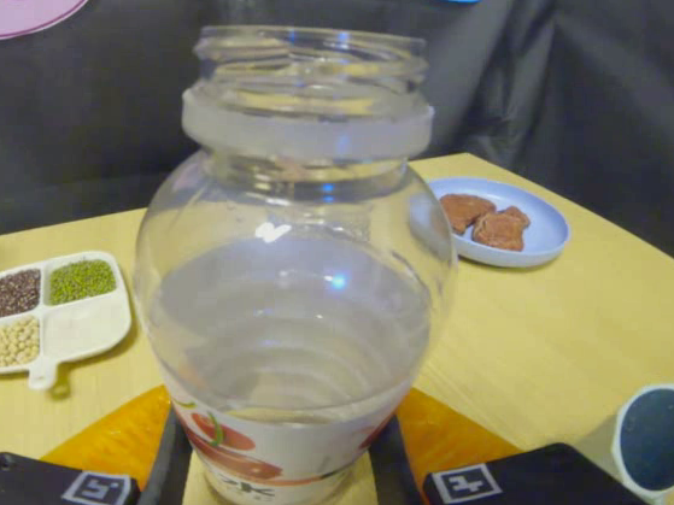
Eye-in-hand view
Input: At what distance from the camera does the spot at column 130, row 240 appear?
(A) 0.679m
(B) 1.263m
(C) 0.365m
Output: (C)
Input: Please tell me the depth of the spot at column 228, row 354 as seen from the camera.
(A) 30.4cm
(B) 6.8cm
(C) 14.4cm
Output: (B)
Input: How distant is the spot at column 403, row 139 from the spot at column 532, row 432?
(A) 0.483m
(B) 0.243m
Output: (B)
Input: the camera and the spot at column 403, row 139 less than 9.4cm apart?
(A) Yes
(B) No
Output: (A)
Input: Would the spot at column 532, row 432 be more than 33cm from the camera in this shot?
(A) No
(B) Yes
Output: (A)
